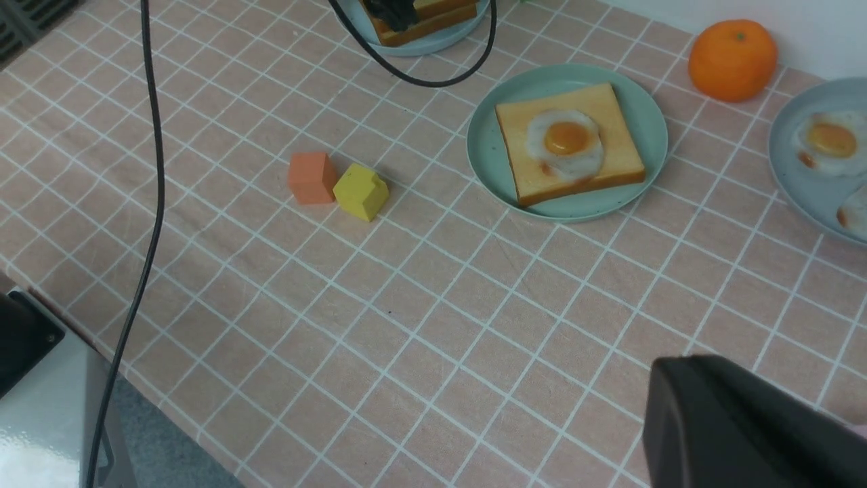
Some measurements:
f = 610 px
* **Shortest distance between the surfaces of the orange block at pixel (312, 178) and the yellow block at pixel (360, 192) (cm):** 1.4cm
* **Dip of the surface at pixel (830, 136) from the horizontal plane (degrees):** 3°
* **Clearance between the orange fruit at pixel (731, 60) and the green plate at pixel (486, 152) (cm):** 4.2cm
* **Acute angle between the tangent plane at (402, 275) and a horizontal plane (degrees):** 0°
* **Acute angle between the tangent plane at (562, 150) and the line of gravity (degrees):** 77°
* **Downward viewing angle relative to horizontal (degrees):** 58°
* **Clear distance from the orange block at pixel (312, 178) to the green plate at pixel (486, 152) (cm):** 12.7cm
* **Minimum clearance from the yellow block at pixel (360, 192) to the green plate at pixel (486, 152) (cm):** 8.4cm
